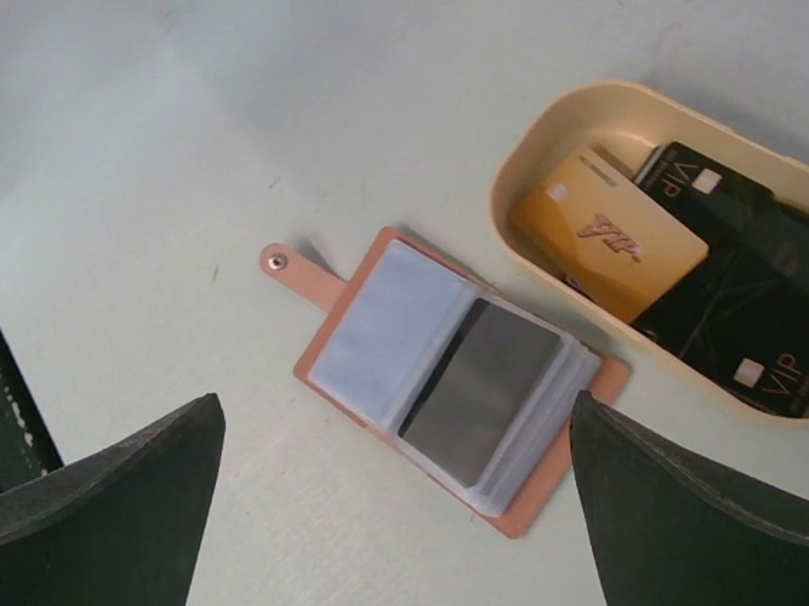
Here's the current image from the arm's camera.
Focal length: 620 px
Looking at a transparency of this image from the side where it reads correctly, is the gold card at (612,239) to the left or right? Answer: right
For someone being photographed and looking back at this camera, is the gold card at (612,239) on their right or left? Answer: left
